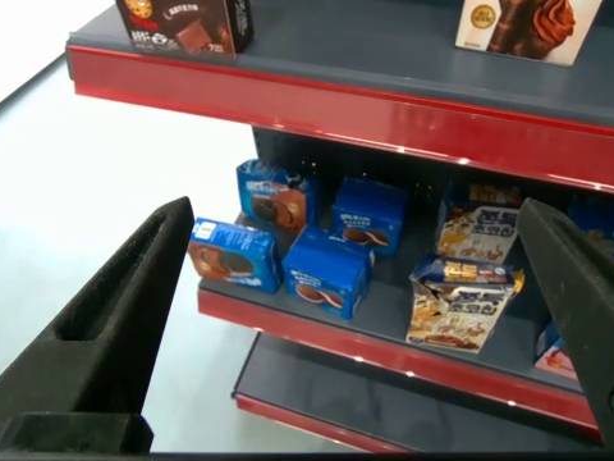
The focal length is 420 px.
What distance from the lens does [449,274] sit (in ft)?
1.594

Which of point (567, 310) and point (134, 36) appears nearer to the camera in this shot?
point (567, 310)

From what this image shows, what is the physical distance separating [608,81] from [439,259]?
26.2 centimetres

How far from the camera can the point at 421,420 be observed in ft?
2.971

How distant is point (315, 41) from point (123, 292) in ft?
0.968

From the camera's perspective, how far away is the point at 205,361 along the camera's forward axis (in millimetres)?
1200

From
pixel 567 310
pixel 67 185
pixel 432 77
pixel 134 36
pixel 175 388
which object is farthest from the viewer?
pixel 67 185

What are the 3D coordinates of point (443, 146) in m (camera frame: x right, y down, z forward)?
(0.096, -0.059, 0.290)

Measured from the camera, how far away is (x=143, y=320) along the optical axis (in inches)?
3.72

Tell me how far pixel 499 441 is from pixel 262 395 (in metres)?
0.530

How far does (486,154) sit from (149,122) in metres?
1.870

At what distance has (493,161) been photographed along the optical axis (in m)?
0.283

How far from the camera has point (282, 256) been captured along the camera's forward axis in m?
0.681

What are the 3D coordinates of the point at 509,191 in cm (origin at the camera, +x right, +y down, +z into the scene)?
(28.0, -5.4, 56.3)

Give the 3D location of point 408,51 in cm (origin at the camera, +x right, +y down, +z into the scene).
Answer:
(7.8, -13.6, 31.6)

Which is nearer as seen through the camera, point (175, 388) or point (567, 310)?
point (567, 310)

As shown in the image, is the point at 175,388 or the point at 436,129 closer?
the point at 436,129

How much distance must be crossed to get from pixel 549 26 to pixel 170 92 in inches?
11.21

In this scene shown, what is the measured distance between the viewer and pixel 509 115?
267mm

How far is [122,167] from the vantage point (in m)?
1.753

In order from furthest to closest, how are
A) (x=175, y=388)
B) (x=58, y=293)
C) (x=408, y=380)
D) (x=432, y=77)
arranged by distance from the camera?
(x=58, y=293)
(x=175, y=388)
(x=408, y=380)
(x=432, y=77)

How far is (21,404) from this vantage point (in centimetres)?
7.0

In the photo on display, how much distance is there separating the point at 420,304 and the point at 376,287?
13.9cm
